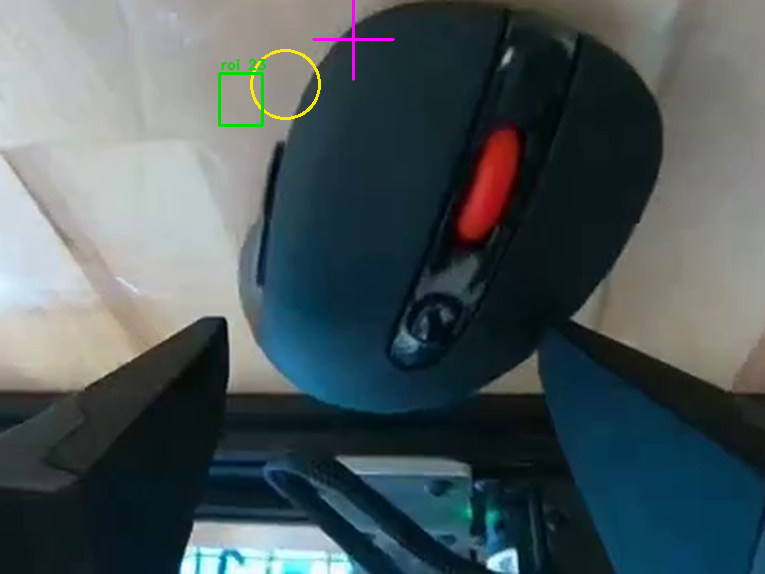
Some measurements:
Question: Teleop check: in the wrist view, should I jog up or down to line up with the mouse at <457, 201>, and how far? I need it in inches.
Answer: 1.2 inches up.

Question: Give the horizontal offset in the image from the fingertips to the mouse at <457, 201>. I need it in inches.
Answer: 0.3 inches to the right.

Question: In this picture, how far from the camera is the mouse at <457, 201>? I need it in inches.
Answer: 3.5 inches.

